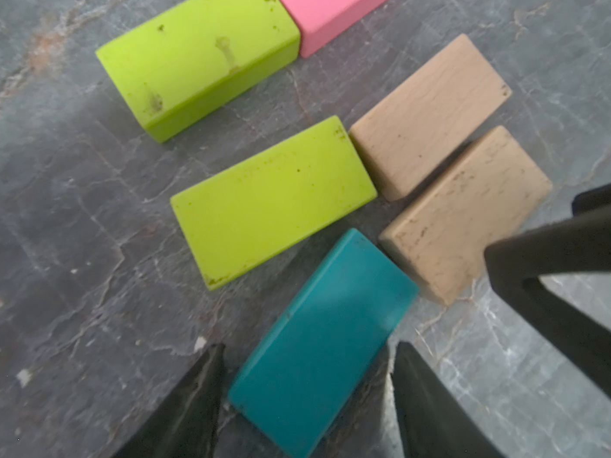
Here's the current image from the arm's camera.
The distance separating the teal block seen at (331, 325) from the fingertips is 18 mm.
